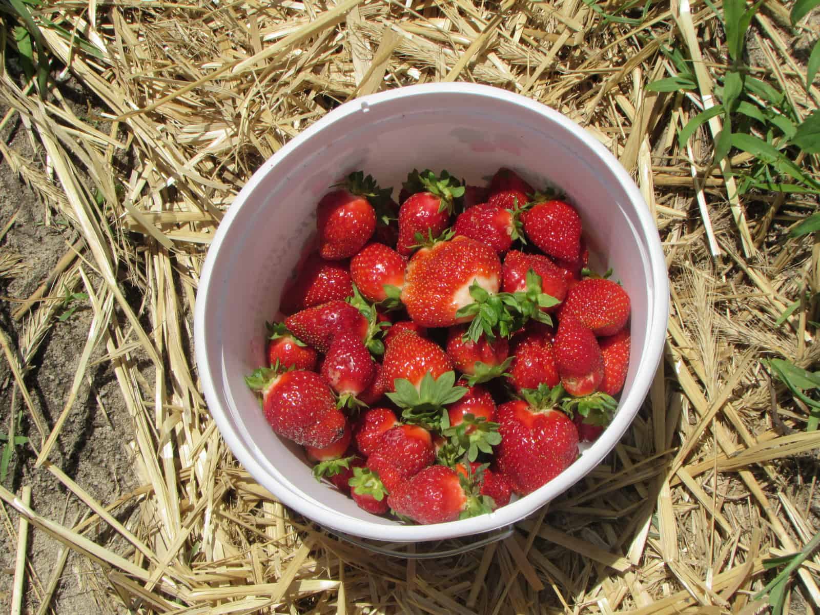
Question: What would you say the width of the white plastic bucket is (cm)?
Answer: 20.3cm

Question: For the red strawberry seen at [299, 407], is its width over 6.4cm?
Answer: nope

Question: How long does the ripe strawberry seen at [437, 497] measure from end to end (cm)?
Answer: 4.2cm

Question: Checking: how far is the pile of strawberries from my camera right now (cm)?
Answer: 48.8cm

